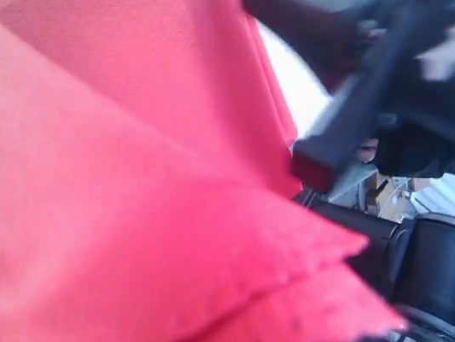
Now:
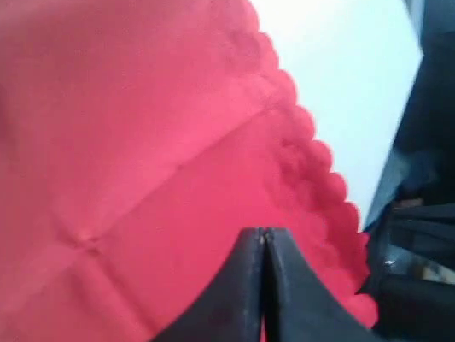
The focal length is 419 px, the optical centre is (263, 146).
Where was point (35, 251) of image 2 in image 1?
out of view
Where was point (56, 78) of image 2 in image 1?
out of view
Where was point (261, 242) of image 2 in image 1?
on the gripper
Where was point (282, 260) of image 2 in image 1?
on the gripper
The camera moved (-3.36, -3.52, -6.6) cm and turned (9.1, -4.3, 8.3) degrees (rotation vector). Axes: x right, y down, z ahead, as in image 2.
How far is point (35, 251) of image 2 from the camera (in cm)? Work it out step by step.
In image 1: out of view, so can't triangulate
Depth: about 20.3 cm
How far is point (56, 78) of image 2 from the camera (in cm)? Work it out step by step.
In image 1: out of view, so can't triangulate
Depth: about 21.1 cm
